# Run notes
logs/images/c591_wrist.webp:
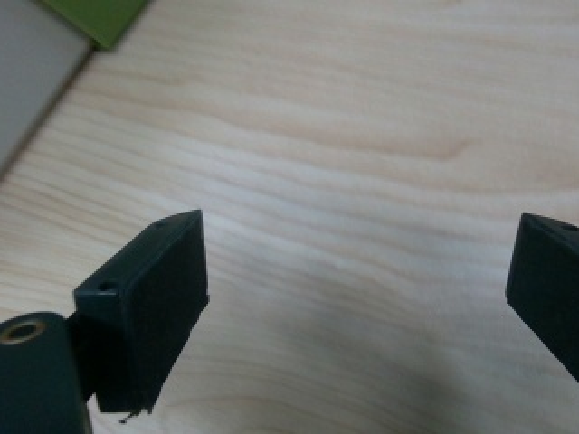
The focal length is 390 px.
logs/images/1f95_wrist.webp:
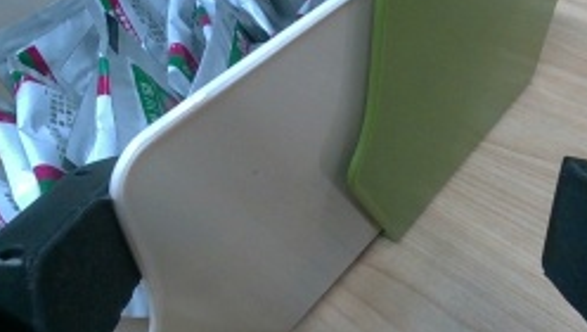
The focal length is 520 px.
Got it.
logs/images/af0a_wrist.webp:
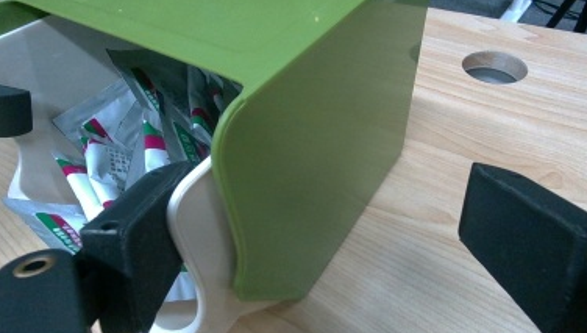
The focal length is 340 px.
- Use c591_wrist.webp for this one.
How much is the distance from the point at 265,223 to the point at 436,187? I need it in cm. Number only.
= 6.8
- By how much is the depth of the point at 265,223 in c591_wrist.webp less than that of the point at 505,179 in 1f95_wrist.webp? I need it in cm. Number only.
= 6.3
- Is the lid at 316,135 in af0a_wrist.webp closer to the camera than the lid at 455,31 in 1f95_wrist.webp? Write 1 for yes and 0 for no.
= 1
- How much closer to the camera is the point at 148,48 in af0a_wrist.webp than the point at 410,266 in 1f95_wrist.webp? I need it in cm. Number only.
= 9.3
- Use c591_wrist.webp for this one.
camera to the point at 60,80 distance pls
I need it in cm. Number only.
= 18.6
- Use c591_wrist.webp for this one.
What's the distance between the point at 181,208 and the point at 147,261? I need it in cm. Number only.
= 8.4
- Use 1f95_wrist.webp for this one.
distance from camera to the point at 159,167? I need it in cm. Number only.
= 8.0
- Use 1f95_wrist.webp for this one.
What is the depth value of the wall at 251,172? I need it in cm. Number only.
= 9.6
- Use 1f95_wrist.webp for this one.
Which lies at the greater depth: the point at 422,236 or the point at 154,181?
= point at 422,236
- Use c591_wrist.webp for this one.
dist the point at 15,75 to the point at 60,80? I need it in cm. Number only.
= 2.2
